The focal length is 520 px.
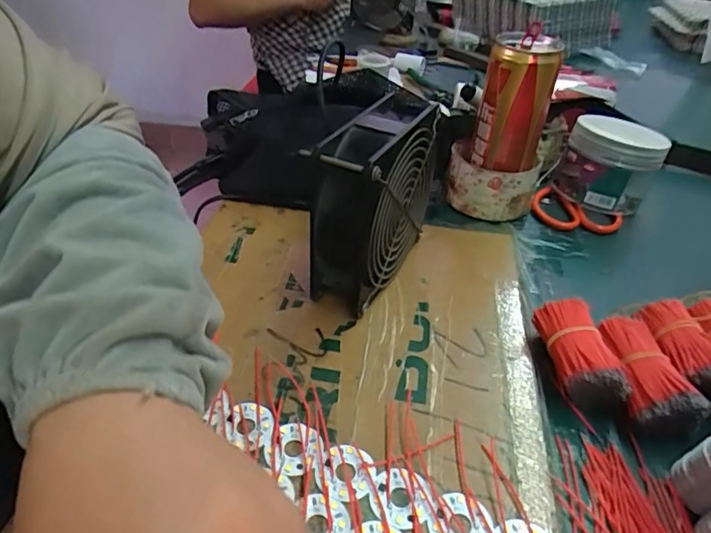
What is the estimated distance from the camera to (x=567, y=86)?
0.65 metres

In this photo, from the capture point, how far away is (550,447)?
29.2 centimetres

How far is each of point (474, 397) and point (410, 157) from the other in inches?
6.14

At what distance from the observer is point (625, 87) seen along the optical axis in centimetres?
92.4

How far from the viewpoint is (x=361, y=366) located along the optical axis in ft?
1.08

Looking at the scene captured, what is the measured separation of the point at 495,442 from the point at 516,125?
0.28 meters

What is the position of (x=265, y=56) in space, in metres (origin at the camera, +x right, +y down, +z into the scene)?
(-0.221, -0.516, 1.271)

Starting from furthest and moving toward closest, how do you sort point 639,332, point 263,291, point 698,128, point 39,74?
1. point 698,128
2. point 263,291
3. point 639,332
4. point 39,74

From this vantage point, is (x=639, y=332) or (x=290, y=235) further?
(x=290, y=235)

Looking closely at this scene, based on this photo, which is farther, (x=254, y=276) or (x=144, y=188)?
(x=254, y=276)

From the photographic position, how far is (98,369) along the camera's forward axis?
7.29 inches

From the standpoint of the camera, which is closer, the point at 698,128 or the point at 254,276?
the point at 254,276

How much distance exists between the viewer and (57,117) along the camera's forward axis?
27.1 centimetres

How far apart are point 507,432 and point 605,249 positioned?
238mm

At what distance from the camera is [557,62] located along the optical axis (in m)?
0.41

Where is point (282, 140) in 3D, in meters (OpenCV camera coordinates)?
(-0.065, -0.113, 0.465)

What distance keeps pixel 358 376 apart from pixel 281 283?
10.5 centimetres

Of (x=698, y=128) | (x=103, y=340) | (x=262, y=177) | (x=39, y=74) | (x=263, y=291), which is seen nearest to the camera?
(x=103, y=340)

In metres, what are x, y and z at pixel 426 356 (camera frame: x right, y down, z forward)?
(0.047, 0.059, 0.341)

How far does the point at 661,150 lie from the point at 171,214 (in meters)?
0.41

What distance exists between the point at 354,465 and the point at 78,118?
0.24 m

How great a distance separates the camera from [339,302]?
372 mm

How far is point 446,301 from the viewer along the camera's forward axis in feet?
1.25
